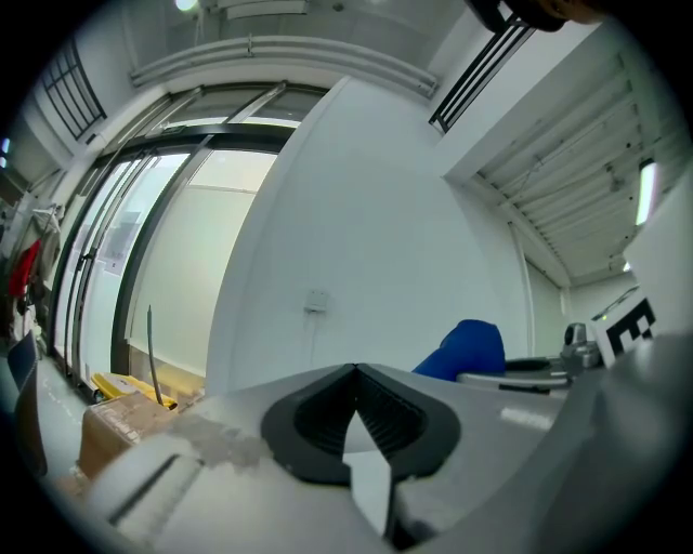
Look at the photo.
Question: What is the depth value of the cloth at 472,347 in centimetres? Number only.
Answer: 13.7

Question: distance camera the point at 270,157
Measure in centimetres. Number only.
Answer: 115.5

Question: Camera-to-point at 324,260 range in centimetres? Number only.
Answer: 66.5

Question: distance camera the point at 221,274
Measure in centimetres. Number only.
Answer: 82.4

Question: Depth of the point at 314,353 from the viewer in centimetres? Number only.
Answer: 56.5

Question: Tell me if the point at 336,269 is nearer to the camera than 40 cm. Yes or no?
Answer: no

